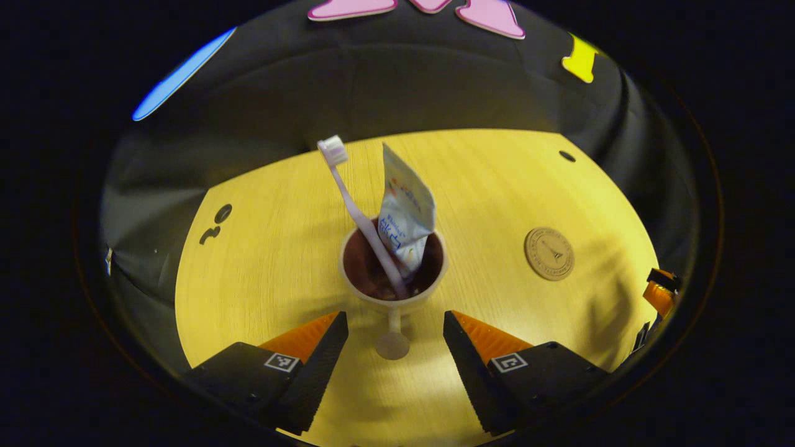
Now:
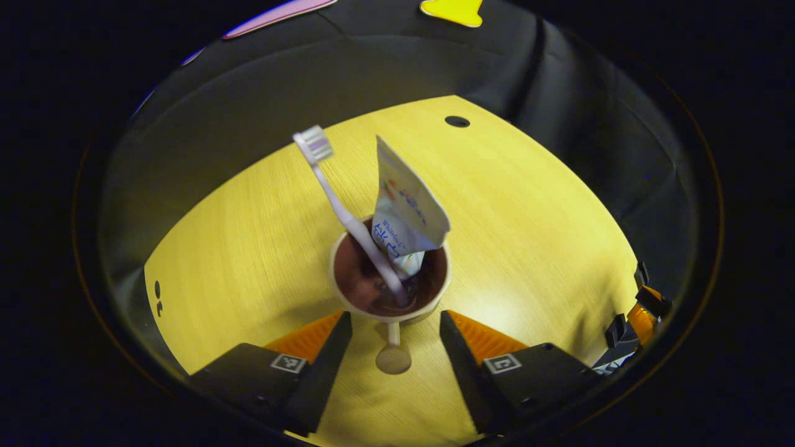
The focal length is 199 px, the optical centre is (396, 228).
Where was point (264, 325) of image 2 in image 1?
hidden
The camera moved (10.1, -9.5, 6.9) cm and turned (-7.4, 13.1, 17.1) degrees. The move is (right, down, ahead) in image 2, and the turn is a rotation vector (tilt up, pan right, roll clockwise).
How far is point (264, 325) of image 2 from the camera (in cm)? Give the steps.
Match in image 1: hidden, so can't triangulate
Depth ≈ 16.2 cm
